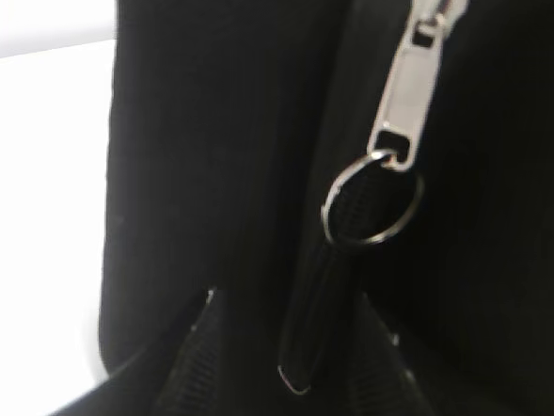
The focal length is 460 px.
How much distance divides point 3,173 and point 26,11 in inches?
8.05

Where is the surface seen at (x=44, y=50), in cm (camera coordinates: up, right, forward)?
(14.7, -21.6, 43.2)

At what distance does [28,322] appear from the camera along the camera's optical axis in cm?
20.8

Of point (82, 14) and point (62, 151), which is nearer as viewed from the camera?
point (62, 151)

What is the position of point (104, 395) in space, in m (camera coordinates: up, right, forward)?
(-0.029, -0.026, 0.072)

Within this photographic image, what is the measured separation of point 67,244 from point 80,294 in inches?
1.36

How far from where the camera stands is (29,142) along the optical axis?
0.997 ft

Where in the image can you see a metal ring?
(371, 200)

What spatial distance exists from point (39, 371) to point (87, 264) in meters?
0.059

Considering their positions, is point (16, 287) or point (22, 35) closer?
point (16, 287)

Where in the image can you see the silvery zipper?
(409, 93)

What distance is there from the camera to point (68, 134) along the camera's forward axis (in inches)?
12.43

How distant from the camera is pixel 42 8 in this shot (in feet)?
1.348

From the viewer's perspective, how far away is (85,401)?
0.071 m

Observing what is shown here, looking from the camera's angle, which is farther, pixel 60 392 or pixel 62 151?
pixel 62 151

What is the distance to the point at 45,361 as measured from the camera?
194 mm

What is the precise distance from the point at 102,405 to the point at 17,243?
20.1cm

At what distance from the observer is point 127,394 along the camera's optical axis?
0.073 metres

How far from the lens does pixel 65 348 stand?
0.199m
